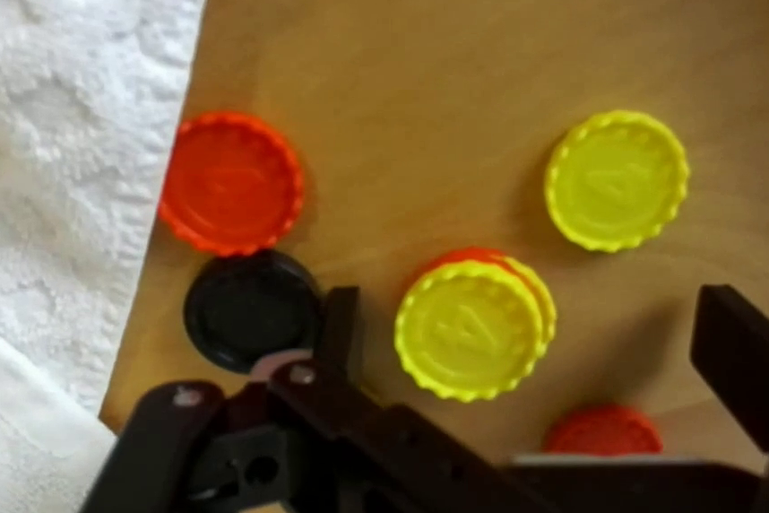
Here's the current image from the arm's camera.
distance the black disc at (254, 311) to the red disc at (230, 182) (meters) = 0.03
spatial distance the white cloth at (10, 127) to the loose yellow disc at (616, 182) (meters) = 0.12
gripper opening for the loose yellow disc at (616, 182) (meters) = 0.03
